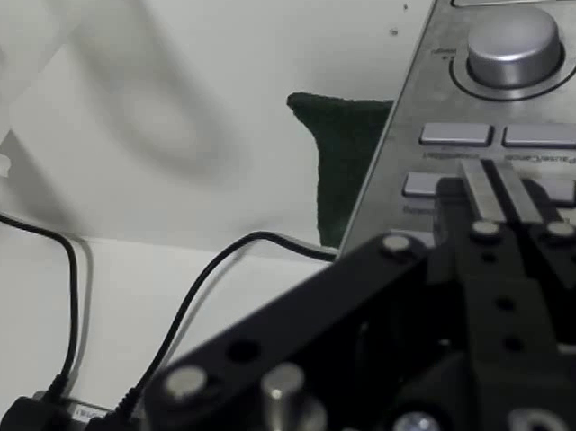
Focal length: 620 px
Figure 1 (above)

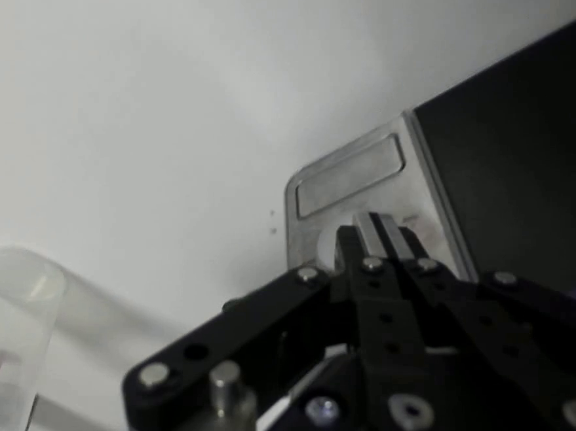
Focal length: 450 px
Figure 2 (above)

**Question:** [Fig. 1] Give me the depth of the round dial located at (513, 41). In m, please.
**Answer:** approximately 0.206 m

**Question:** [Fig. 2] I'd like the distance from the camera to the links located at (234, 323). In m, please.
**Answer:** approximately 0.103 m

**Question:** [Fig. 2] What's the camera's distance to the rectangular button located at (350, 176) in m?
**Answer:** approximately 0.229 m

